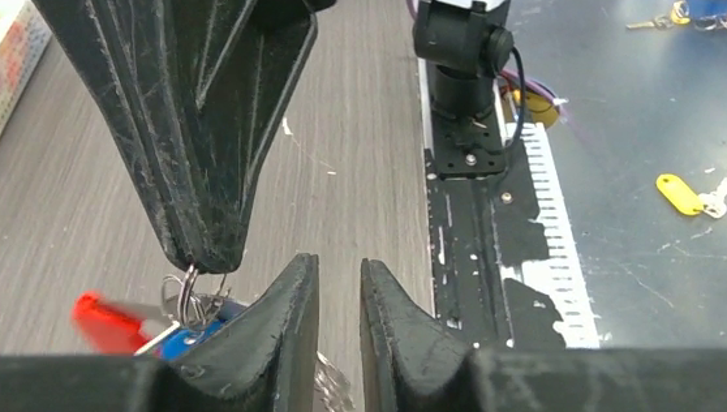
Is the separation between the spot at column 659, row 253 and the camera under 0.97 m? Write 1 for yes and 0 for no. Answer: 1
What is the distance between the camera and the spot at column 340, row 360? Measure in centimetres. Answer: 46.5 cm, roughly.
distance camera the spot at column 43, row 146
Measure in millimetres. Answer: About 642 mm.
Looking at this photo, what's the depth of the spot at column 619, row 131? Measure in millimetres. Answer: 589 mm.
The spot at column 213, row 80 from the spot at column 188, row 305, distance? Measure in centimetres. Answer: It's about 5.2 cm.
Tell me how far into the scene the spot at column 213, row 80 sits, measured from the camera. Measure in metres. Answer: The depth is 0.128 m.
